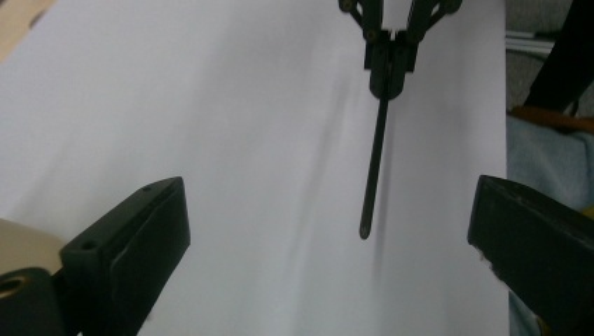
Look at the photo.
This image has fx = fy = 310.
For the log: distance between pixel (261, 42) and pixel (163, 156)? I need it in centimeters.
approximately 14.9 cm

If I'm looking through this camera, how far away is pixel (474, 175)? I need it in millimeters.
approximately 234 mm

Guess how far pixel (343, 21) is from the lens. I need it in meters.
approximately 0.314 m

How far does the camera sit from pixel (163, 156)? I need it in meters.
approximately 0.259 m

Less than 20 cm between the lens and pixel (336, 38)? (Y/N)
N

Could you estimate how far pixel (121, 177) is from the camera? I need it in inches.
approximately 9.9 in

